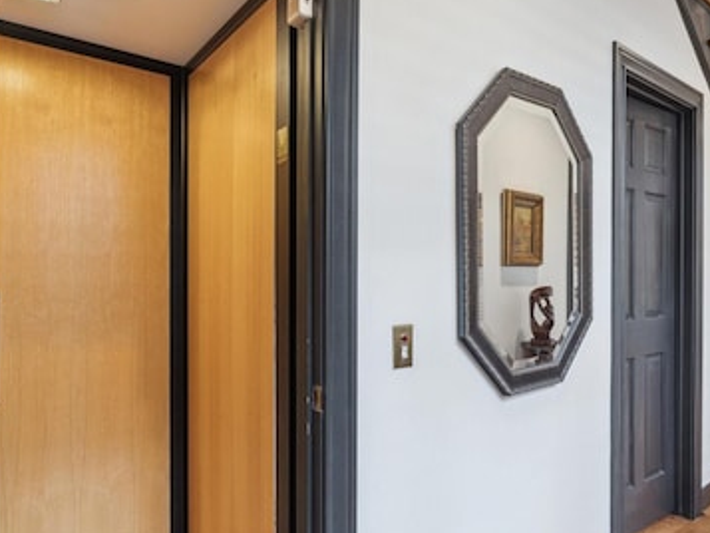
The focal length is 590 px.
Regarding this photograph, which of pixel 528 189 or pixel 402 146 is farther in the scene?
pixel 528 189

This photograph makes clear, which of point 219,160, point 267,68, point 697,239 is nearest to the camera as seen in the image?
point 267,68

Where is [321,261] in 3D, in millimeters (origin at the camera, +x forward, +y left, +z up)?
(1414, 76, 8)

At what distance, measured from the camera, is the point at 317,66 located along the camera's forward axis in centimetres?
145

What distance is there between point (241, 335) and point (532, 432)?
3.32 feet

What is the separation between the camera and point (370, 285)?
149cm

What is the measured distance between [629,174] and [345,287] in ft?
5.94

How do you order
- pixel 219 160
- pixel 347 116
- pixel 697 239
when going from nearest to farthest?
pixel 347 116 < pixel 219 160 < pixel 697 239

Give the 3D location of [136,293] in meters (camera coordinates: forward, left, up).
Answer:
(2.25, 0.80, -0.11)

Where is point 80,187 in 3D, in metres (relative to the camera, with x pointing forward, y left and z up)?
(2.16, 0.94, 0.26)

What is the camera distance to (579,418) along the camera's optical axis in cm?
211

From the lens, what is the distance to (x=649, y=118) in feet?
9.10

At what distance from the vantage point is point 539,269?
77.7 inches

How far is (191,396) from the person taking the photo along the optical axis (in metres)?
2.24

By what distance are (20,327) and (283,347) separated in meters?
1.03

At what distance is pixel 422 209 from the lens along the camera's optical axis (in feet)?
5.29

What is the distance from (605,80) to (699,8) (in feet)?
3.66

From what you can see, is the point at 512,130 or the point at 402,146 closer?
the point at 402,146

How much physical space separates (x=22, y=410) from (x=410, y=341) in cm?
136

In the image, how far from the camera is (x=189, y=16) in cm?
198

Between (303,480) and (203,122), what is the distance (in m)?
1.35

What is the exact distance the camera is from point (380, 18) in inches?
61.0

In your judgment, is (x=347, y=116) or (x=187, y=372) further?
(x=187, y=372)
